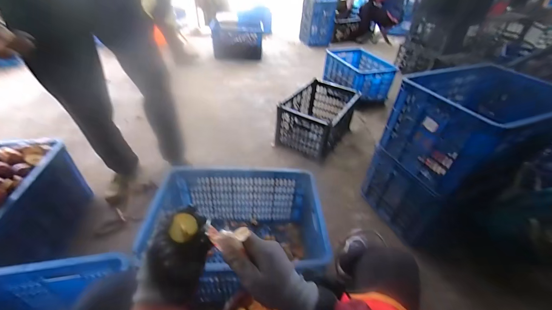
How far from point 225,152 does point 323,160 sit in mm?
640

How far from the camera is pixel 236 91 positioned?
212.9 centimetres

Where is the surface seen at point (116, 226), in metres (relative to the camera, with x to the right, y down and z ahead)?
(-0.681, 0.307, 1.030)

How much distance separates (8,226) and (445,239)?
1623 mm

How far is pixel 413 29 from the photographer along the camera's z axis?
2.297 m

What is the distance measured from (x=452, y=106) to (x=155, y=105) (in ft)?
3.601

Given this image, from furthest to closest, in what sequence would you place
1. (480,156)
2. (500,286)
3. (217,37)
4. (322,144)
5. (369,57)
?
1. (217,37)
2. (369,57)
3. (322,144)
4. (500,286)
5. (480,156)

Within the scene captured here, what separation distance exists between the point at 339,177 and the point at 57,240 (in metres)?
1.284

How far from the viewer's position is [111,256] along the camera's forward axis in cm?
60.8

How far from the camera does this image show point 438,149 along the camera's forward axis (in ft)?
2.702

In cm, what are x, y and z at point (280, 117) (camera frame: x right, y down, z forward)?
(2.9, -22.7, 147.1)

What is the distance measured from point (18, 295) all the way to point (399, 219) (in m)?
1.330

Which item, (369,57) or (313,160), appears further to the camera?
(369,57)

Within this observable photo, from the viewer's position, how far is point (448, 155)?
0.798m

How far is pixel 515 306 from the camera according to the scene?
2.945 ft

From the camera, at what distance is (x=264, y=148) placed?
155.9 centimetres

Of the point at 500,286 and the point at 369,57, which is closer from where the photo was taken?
the point at 500,286

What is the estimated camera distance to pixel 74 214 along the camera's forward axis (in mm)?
967

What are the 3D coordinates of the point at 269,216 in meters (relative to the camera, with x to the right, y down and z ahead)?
(-0.030, 0.277, 1.082)

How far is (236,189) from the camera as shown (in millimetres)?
978

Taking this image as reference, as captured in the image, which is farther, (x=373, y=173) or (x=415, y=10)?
(x=415, y=10)

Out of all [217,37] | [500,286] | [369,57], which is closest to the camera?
[500,286]

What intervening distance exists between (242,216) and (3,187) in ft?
2.628
